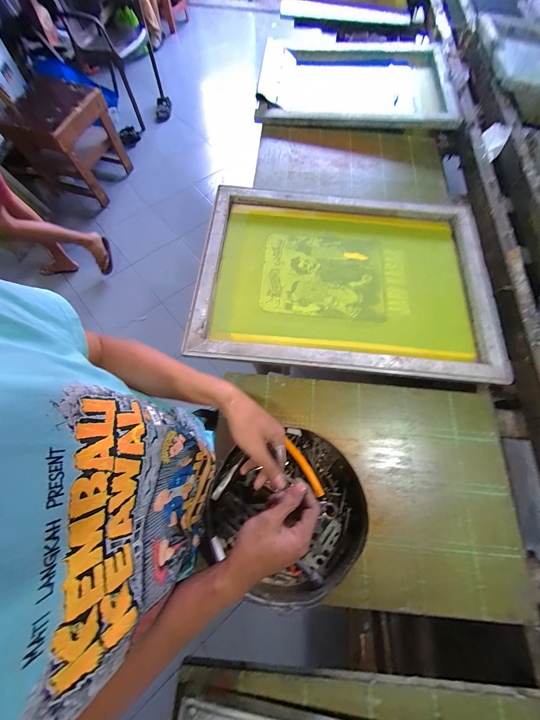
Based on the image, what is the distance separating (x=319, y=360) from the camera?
538 mm

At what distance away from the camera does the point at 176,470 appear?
12.71 inches

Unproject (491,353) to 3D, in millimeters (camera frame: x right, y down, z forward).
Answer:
(495, -14, 543)

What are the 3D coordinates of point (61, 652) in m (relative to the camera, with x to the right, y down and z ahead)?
(-0.138, 0.193, 0.161)

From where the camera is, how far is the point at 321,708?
0.373 meters

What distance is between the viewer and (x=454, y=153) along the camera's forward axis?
2.873ft

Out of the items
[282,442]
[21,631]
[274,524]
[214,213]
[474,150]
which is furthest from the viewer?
[474,150]

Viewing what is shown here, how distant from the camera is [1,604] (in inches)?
5.20

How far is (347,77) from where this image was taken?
0.955m

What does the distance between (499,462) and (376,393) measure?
27.2 cm

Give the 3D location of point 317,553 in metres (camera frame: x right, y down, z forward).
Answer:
(0.081, 0.327, 0.412)

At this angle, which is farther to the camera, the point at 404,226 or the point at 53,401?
the point at 404,226

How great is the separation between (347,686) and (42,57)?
3.248m

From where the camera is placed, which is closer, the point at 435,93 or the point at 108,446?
the point at 108,446

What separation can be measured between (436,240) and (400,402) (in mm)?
496

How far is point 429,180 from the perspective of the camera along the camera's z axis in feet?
2.486

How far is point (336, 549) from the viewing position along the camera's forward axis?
41.9cm

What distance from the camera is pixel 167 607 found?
29.0 centimetres

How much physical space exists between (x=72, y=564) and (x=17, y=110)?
8.412ft

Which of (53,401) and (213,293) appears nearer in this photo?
(53,401)

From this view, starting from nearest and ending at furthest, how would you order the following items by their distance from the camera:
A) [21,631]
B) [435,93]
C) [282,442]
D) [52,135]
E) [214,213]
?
[21,631]
[282,442]
[214,213]
[435,93]
[52,135]

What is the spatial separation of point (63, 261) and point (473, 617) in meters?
2.301

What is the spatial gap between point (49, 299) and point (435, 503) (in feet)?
2.317
